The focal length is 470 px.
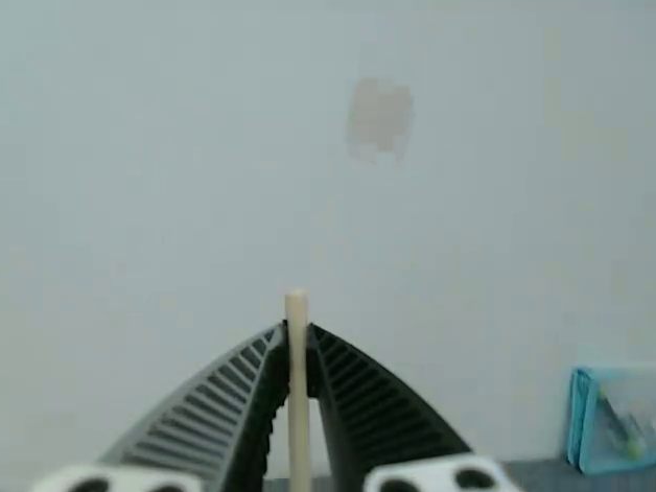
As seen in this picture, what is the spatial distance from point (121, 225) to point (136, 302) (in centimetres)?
6.2

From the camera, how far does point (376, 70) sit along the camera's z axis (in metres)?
0.37

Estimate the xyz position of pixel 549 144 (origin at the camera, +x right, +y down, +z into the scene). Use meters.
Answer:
(0.199, -0.091, 0.424)

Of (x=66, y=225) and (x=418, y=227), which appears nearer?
(x=66, y=225)

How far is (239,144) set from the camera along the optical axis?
1.167 feet

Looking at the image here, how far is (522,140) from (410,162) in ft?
0.35

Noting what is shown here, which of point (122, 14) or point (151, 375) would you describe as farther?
point (151, 375)

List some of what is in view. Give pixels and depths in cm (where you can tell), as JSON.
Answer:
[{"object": "blue container", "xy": [616, 416], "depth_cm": 50.3}, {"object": "wooden chopstick", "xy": [297, 411]}]

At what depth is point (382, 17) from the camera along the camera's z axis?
360mm

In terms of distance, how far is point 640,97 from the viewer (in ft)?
1.42

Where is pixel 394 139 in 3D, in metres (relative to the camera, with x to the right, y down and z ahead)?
(0.055, -0.088, 0.388)

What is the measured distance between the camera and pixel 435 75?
38.2 centimetres

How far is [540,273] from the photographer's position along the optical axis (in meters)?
0.46

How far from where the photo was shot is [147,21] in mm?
317

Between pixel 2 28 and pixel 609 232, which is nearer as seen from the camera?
pixel 2 28

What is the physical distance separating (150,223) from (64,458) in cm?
20.7

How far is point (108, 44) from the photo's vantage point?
0.31 metres

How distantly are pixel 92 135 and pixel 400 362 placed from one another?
32.2 centimetres
